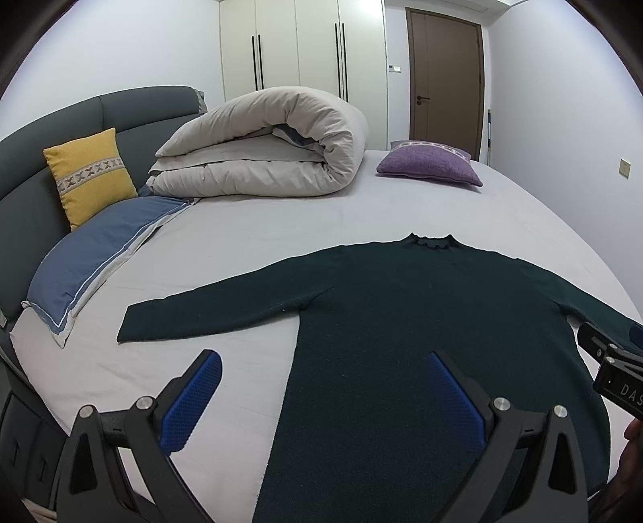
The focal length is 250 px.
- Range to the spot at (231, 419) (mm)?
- Approximately 232 millimeters.
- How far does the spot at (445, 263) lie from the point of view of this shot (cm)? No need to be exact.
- Approximately 43 centimeters.
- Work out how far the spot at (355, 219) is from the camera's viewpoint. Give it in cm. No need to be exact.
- Approximately 60 centimeters.
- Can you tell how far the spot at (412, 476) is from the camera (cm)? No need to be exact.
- Approximately 17 centimeters.
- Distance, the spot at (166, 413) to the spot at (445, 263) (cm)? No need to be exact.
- Approximately 47 centimeters.
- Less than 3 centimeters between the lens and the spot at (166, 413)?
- No.
